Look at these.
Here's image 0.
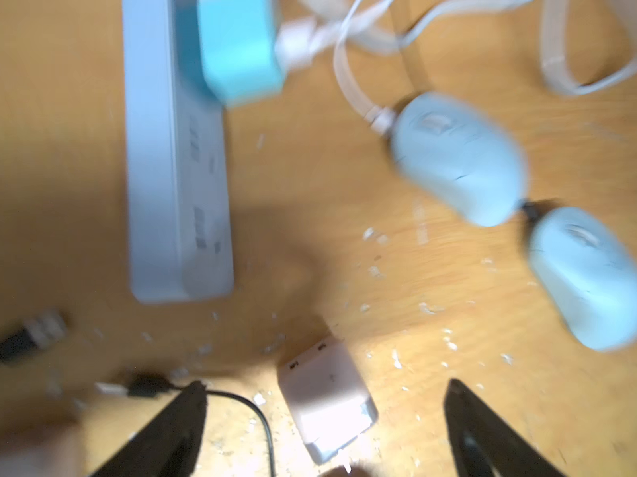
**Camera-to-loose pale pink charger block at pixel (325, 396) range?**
13.3cm

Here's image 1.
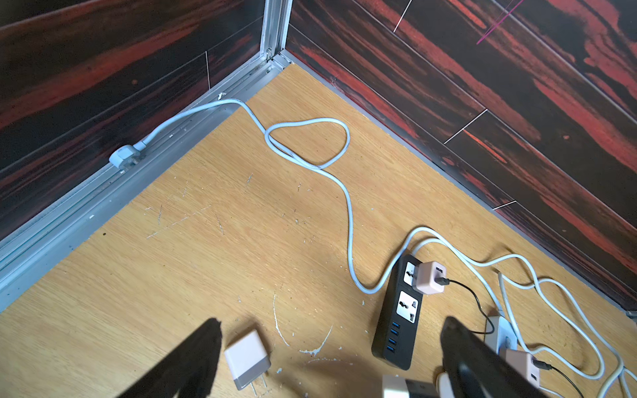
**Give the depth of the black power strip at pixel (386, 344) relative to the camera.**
31.8cm

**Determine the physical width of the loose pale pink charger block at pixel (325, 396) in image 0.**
4.0cm

